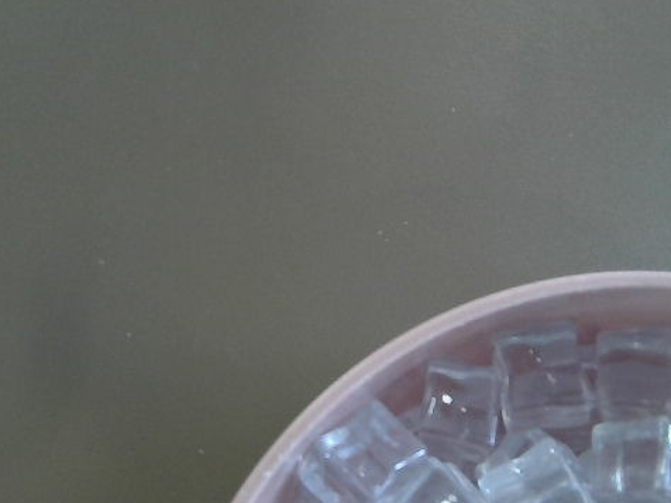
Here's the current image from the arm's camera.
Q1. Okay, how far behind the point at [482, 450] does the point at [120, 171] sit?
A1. 7.1 cm

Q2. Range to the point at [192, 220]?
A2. 23.6 cm

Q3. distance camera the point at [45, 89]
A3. 24.2 cm

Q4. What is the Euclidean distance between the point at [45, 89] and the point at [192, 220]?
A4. 7.1 cm

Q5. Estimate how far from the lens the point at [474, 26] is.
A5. 24.6 cm

